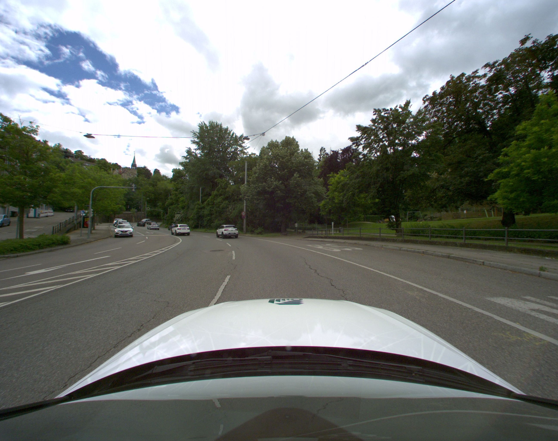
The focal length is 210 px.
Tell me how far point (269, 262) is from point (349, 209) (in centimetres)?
1766

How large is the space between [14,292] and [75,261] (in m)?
5.69

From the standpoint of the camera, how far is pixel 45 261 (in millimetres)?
10417

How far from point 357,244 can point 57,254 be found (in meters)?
19.5

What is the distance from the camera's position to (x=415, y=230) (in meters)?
22.2

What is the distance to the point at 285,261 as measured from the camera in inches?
325

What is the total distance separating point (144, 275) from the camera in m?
6.57

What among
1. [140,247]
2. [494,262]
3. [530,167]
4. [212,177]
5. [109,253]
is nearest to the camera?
[494,262]

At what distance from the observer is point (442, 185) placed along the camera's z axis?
20.1m

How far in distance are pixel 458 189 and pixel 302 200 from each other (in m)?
18.5

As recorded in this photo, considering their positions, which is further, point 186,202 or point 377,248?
point 186,202

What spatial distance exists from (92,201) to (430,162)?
1525 inches

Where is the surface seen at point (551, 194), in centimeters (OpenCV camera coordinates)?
(1443, -131, 1121)

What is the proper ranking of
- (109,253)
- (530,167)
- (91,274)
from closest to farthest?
(91,274) < (530,167) < (109,253)

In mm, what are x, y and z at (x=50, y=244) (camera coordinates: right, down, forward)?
(-17445, 1908, 15669)

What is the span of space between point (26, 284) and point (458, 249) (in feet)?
50.8

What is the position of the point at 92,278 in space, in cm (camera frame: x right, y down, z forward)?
(-595, 181, 651)

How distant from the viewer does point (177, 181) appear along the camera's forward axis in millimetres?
68102

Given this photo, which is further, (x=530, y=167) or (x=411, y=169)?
(x=411, y=169)

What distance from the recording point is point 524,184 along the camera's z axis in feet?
33.3

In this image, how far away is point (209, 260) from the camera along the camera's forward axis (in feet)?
30.0

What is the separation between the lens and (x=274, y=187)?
985 inches

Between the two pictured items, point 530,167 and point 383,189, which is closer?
point 530,167
